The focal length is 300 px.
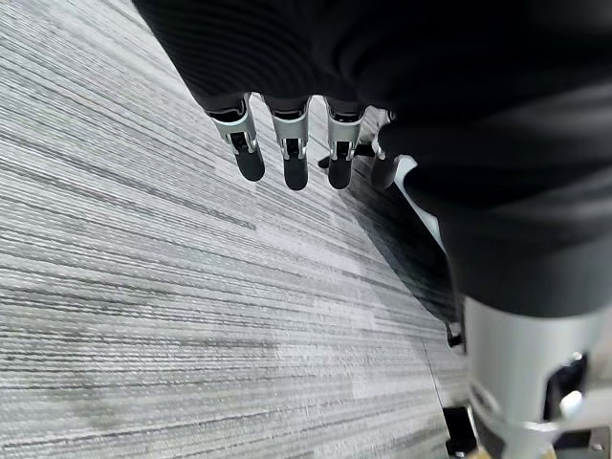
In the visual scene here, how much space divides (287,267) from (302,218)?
0.404 ft

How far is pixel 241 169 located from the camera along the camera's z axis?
6.71 inches

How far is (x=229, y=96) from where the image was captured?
0.335ft

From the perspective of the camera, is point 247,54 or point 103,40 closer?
point 247,54

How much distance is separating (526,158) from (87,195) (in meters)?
0.36

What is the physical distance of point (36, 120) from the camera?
288mm

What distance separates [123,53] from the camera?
402mm

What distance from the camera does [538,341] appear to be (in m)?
0.06

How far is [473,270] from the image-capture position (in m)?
0.07

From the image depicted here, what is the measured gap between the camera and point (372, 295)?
626 millimetres

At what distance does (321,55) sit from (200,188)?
0.37 metres

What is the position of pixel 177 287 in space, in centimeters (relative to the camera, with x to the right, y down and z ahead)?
(-14.7, 4.4, 32.5)

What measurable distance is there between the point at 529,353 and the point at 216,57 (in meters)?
0.10

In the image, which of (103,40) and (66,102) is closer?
(66,102)

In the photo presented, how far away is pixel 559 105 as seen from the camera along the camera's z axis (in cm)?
4.4

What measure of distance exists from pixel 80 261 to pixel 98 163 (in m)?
0.11

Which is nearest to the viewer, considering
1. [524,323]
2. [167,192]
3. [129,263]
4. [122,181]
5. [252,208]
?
[524,323]

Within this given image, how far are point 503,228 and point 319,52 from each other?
5.3cm

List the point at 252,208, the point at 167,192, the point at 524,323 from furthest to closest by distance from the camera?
the point at 252,208 > the point at 167,192 > the point at 524,323

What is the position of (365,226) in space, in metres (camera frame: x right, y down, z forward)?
(0.130, -0.050, 0.731)

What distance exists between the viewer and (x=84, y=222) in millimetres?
284

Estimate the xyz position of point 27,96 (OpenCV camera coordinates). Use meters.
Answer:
(-0.280, -0.148, 0.290)

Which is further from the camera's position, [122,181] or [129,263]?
[122,181]
